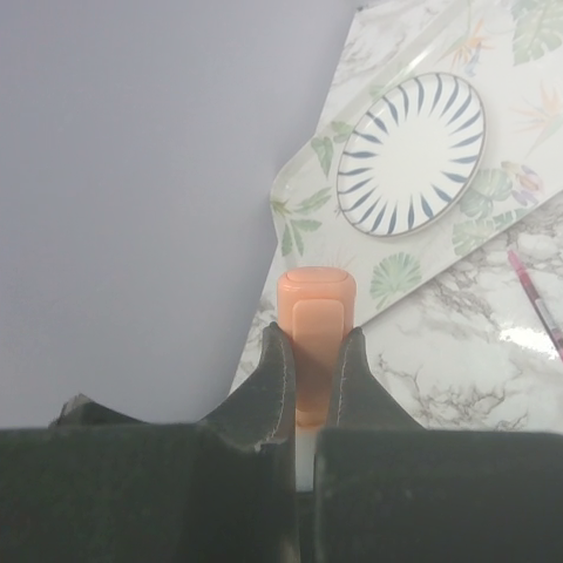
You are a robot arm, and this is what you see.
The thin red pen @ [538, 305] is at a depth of 40.0 centimetres.
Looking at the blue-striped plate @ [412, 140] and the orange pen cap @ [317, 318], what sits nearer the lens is the orange pen cap.
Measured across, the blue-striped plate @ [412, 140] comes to 20.2 centimetres.
